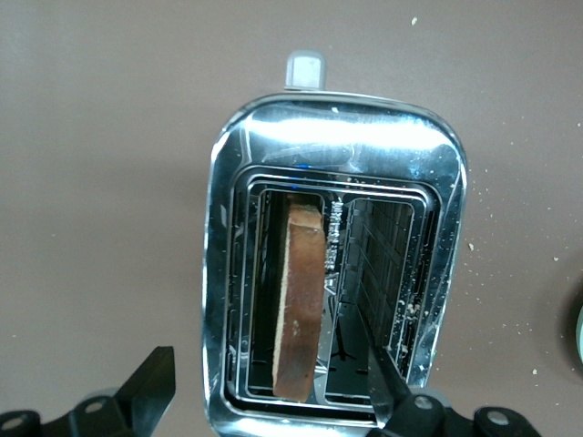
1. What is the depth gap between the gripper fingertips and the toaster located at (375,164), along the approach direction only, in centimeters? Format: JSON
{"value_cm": 3.7}
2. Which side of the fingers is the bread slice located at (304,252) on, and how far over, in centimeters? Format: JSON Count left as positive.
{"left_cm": -1.5}
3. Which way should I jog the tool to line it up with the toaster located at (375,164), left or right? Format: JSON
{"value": "right"}
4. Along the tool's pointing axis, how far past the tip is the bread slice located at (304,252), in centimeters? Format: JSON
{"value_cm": 1.3}
